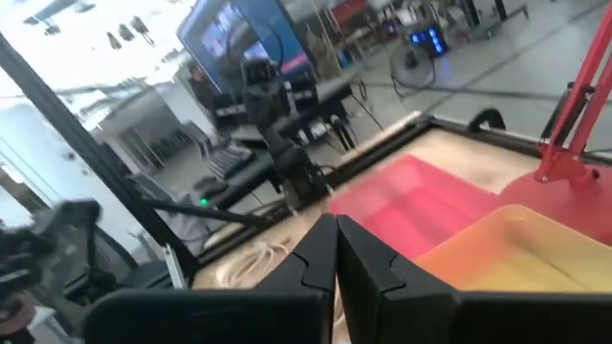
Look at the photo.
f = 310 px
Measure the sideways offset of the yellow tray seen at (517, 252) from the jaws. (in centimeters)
24.6 right
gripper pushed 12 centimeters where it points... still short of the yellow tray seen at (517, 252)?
yes
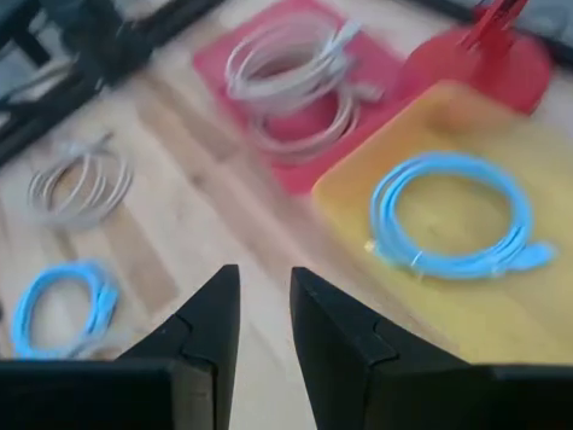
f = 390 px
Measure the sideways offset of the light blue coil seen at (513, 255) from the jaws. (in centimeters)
24.1 right
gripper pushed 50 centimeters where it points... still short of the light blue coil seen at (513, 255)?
no
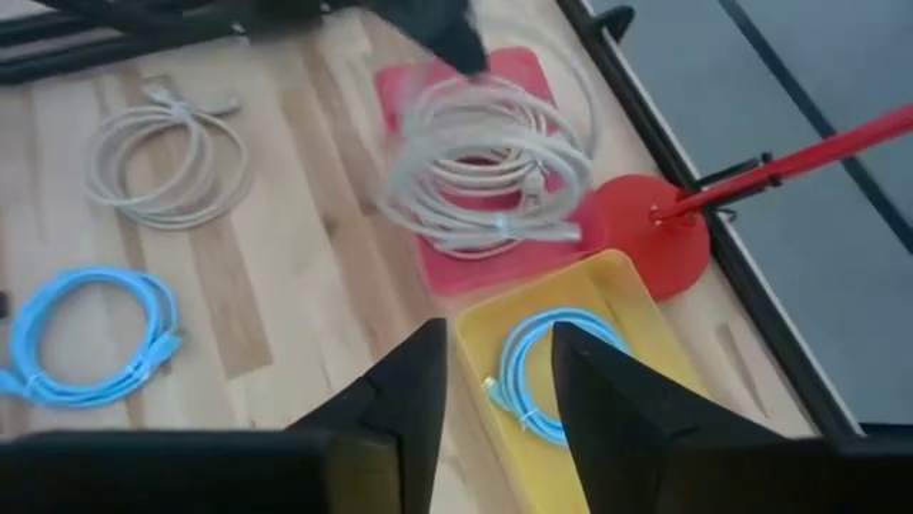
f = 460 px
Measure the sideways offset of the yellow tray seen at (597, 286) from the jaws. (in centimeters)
14.1 right
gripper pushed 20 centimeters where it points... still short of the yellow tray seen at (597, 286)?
yes
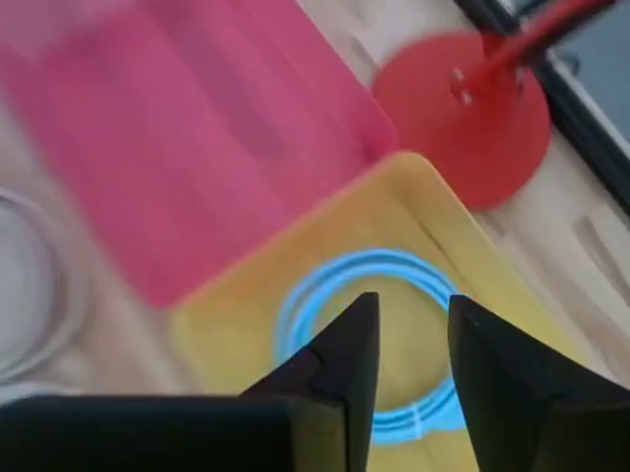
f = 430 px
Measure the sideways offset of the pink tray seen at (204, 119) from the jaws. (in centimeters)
14.4 left
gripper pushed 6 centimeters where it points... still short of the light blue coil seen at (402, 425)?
yes
